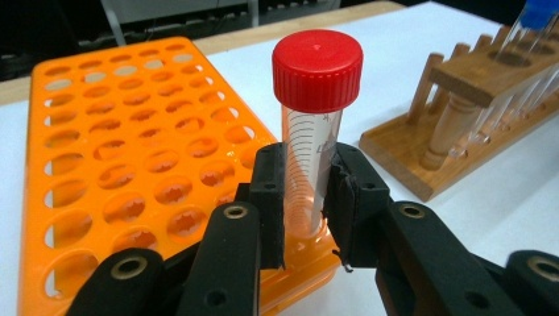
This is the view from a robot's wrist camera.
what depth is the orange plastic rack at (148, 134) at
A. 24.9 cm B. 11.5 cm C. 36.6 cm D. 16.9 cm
D
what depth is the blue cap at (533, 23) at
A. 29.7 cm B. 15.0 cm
B
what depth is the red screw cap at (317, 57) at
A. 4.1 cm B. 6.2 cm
B
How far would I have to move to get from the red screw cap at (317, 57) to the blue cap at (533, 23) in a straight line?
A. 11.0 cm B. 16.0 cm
B
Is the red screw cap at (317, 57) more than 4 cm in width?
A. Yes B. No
B
